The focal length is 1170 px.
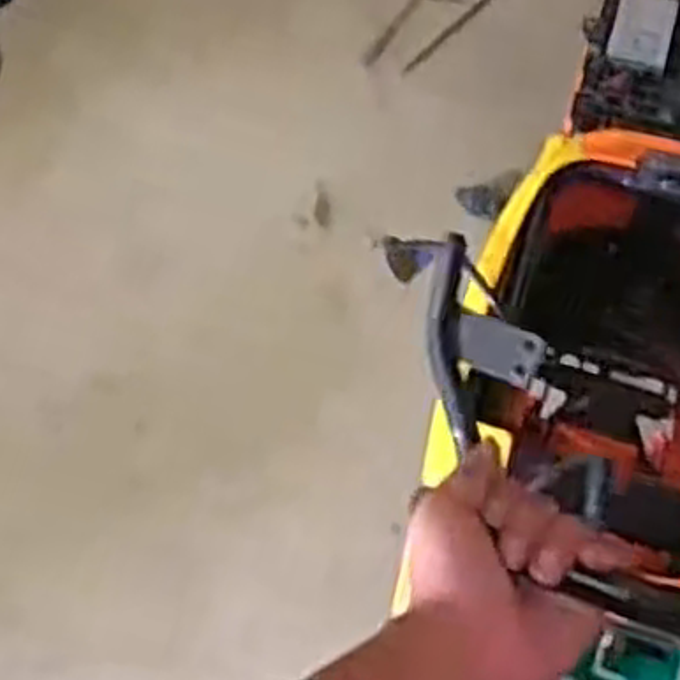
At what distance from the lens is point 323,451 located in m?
1.467

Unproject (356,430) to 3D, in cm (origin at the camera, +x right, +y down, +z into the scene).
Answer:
(2.2, 10.7, 145.1)

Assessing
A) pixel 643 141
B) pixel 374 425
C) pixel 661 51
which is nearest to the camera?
pixel 643 141

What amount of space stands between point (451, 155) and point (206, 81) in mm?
337

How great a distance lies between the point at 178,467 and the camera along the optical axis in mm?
1528

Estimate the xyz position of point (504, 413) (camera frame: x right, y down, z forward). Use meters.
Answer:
(0.164, 0.072, 1.172)

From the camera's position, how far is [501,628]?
54.7 cm

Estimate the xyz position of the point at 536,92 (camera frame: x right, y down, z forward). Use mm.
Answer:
(247, -311, 1440)

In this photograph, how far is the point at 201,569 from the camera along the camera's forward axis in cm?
151.3

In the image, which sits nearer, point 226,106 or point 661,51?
point 661,51

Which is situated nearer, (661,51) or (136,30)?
(661,51)

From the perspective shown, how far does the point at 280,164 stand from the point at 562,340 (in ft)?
1.689

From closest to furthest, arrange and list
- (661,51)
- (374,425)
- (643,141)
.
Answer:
(643,141) → (661,51) → (374,425)

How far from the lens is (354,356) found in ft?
4.758

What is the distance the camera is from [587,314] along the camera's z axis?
45.48 inches

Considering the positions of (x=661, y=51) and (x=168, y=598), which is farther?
(x=168, y=598)

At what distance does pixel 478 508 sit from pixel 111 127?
106.7cm

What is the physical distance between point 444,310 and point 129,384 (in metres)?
0.820

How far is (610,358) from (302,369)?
1.461 ft

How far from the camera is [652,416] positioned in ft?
3.849

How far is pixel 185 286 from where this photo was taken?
1.519 meters

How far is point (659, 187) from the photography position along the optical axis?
0.877 m

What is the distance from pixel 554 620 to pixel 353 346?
90.8 cm
